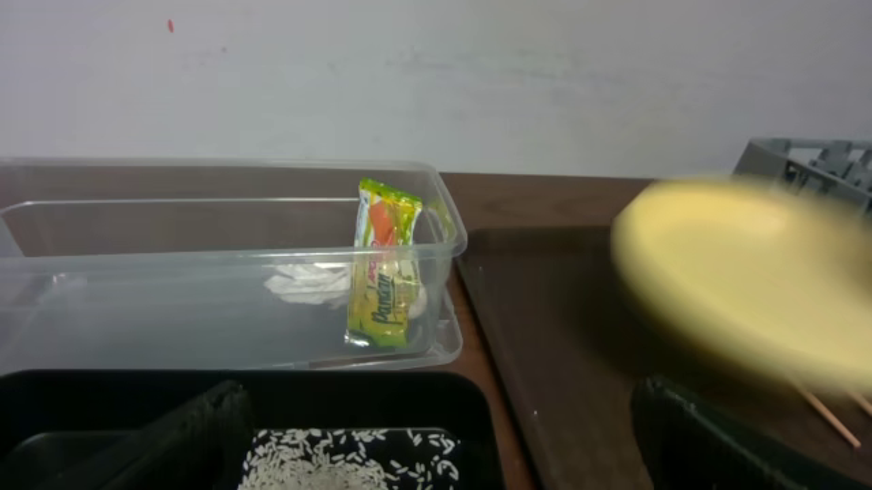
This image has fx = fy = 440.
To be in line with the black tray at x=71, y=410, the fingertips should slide 20 cm to the left.
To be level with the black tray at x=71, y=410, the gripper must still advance 11 cm.
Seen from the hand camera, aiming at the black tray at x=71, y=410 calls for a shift down.
